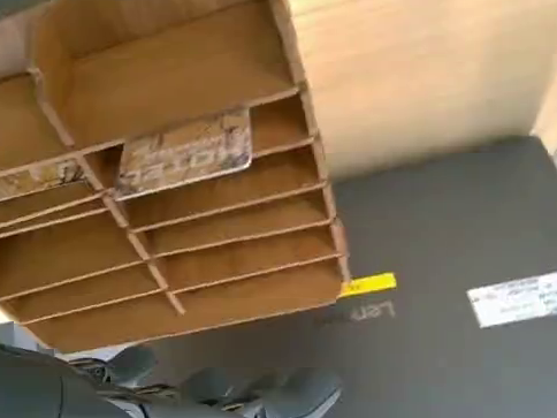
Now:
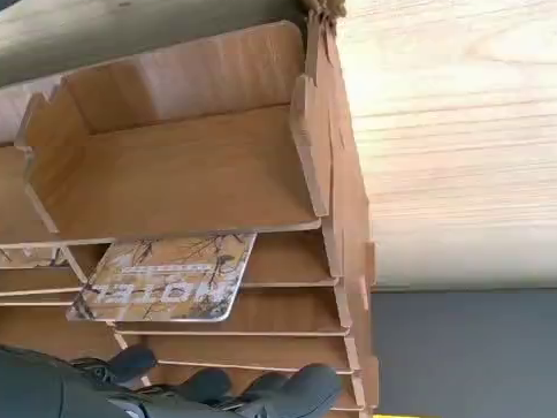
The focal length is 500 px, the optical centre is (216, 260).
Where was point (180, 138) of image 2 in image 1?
[160, 47]
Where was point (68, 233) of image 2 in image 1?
[82, 142]
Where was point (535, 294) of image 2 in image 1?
[445, 160]
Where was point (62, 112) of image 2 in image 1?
[52, 37]
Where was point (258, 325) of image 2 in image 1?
[251, 195]
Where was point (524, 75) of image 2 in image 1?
out of view
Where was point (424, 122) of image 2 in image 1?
[347, 12]
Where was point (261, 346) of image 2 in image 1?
[253, 218]
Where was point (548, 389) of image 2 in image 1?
[468, 230]
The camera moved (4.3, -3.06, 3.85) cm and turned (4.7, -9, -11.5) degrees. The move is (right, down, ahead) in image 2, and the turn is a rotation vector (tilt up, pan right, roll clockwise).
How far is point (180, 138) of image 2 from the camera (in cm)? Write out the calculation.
In image 1: (160, 47)
Lens distortion: small
With the camera's turn undone = (160, 47) rotated by (-4.7, 9, 11.5) degrees = (277, 95)
Disparity in x = 277 − 180 = 97 px
Pixels from centre = 277 − 216 = 61 px
Depth = (focal length × move right − pixels from centre × move ahead) ÷ disparity = (500 × 4.3 − 61 × 3.85) ÷ 97 = (2150 − 234.85) ÷ 97 = 1915.15 ÷ 97 = 19.7 cm
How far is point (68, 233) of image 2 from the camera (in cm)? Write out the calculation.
In image 1: (82, 142)
Lens distortion: small
With the camera's turn undone = (82, 142) rotated by (-4.7, 9, 11.5) degrees = (185, 171)
Disparity in x = 185 − 68 = 117 px
Pixels from centre = 185 − 216 = -31 px
Depth = (focal length × move right − pixels from centre × move ahead) ÷ disparity = (500 × 4.3 − (-31) × 3.85) ÷ 117 = (2150 − (-119.35)) ÷ 117 = 2269.35 ÷ 117 = 19.4 cm
